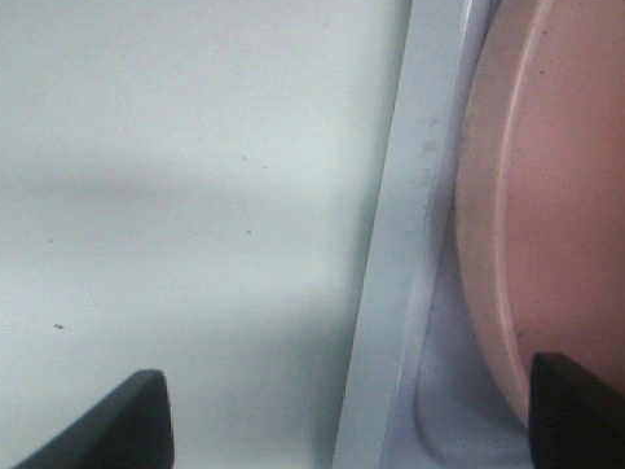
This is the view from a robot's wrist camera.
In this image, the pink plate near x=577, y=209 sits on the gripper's right.
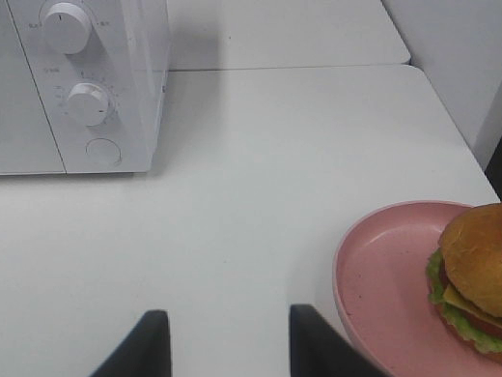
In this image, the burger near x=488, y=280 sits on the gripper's right.
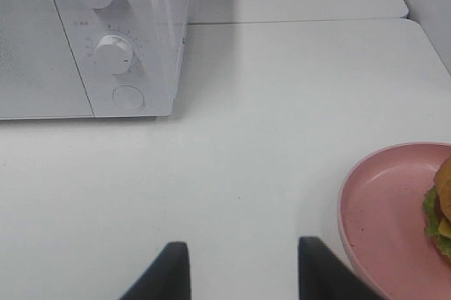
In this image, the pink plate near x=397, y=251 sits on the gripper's right.
